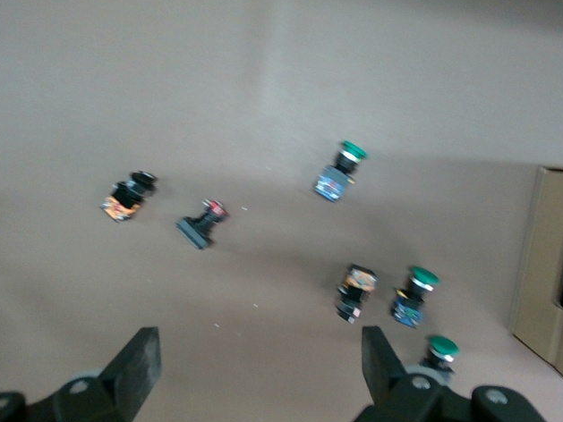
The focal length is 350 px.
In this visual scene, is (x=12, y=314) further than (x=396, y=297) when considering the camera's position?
Yes

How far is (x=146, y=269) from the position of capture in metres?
0.51

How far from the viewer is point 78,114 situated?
19.03 inches

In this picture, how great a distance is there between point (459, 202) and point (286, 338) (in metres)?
0.32

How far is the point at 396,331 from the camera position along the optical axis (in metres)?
0.51

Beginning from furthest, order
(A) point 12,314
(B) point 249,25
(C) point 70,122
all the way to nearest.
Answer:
(A) point 12,314, (C) point 70,122, (B) point 249,25

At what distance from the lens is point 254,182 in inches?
19.10

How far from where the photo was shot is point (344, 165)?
45.2cm

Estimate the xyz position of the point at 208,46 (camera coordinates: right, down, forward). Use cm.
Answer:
(-9.8, -21.9, 46.1)

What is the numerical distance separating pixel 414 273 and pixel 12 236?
592mm

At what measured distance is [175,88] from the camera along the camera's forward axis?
0.47 metres

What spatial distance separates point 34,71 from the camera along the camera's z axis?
1.564ft

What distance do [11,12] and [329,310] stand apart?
60.3 cm

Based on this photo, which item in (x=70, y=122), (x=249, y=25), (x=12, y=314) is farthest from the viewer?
(x=12, y=314)

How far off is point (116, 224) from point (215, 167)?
0.558 ft

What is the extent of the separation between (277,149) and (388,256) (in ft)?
0.71

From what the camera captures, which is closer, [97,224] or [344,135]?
[344,135]

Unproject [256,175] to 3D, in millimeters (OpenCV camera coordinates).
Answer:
(-35, -49, 484)

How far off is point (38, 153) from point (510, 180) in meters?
0.66

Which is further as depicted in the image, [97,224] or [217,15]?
[97,224]

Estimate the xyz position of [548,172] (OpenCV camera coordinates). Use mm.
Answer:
(351, -51, 450)

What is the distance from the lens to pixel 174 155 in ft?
1.59

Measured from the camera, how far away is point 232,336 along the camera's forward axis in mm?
523
